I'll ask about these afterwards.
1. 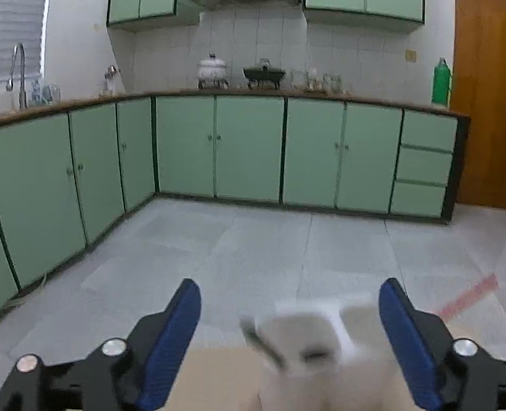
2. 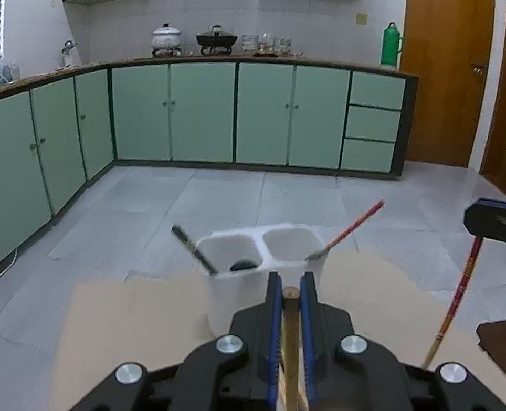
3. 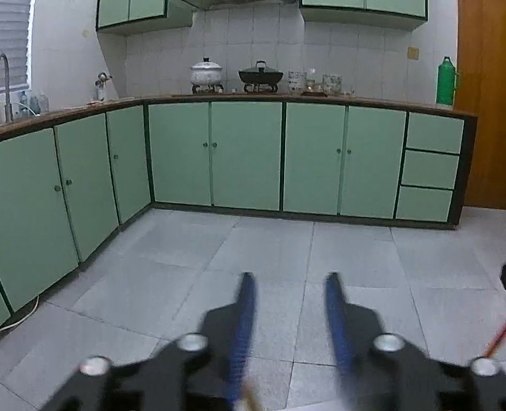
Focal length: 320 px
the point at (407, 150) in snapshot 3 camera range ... 1.74 m
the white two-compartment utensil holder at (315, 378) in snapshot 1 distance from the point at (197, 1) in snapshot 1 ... 2.54 m
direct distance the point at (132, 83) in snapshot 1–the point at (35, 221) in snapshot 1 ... 1.87 m
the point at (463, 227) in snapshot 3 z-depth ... 1.88 m
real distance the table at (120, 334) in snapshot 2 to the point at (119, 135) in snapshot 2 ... 2.13 m
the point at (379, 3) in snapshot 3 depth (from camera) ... 1.54 m
